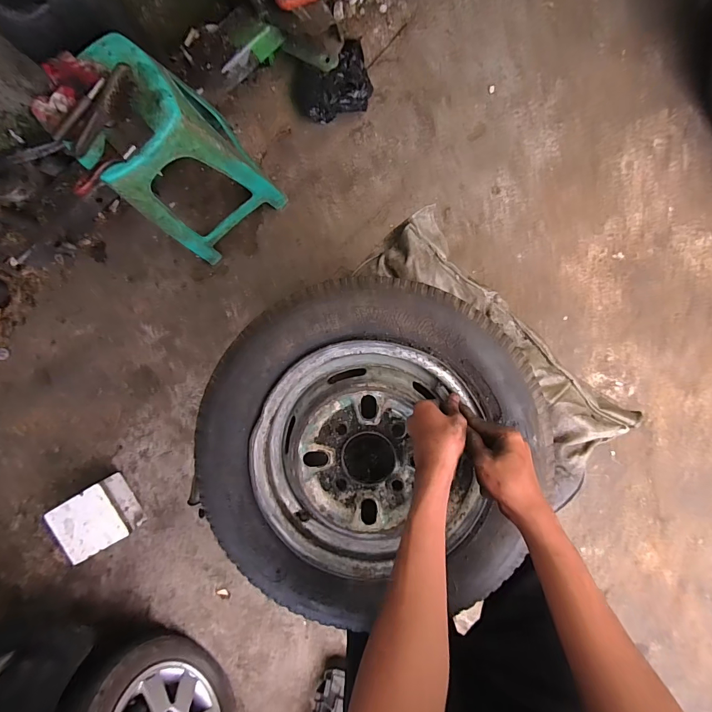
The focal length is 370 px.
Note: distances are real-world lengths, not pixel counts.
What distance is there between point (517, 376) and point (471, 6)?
117.5 centimetres

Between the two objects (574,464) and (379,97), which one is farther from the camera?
(379,97)

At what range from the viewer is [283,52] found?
1.090 m

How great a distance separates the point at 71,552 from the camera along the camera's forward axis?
1164 millimetres

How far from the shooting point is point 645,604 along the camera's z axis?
1148 mm

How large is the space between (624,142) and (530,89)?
305 millimetres

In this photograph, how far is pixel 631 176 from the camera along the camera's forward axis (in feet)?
3.441

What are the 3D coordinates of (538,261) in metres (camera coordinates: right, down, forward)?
(0.541, -0.280, 1.101)

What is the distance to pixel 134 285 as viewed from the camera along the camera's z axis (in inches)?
49.30

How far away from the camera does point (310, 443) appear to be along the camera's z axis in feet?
1.718

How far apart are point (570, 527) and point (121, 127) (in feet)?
5.028

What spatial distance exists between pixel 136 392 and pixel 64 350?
301mm

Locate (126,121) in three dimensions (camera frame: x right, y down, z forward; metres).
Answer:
(-0.439, -0.449, 0.710)

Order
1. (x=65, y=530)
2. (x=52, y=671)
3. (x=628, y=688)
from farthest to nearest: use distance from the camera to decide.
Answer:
(x=65, y=530) > (x=52, y=671) > (x=628, y=688)

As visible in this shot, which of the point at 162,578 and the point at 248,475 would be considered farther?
the point at 162,578

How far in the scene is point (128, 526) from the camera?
1.234 metres

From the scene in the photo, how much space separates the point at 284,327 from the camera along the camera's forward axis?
1.636 feet

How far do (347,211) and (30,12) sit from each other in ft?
2.507

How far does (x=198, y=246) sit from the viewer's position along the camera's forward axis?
1084 millimetres

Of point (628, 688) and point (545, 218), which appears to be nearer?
point (628, 688)

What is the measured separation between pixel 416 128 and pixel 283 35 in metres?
0.446

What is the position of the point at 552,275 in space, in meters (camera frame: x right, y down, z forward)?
(0.583, -0.238, 1.099)

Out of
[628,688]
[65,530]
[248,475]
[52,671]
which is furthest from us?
[65,530]
